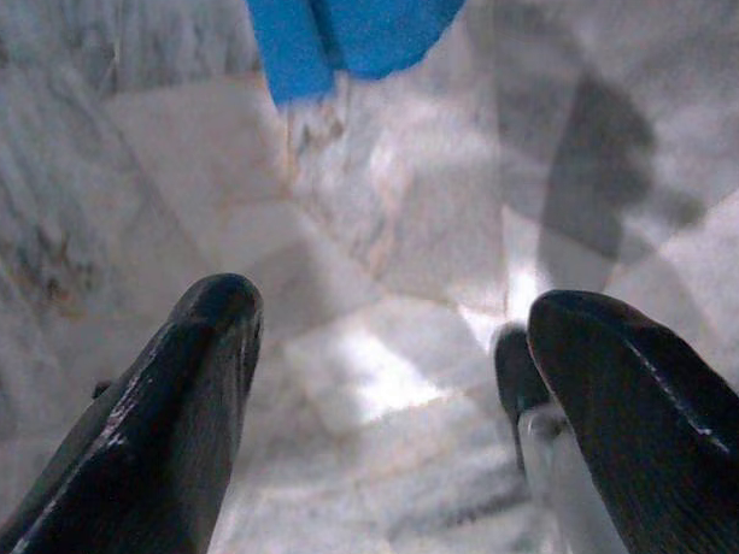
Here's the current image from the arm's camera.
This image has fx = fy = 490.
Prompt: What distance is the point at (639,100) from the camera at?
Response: 61 cm

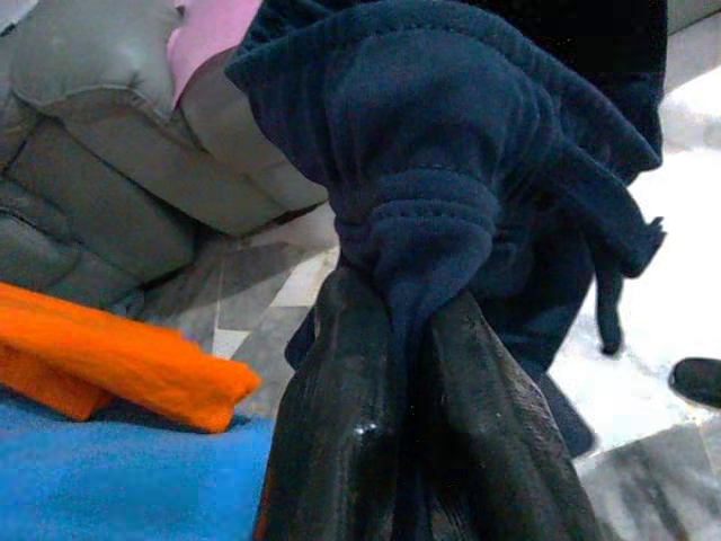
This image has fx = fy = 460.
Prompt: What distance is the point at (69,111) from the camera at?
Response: 74 cm

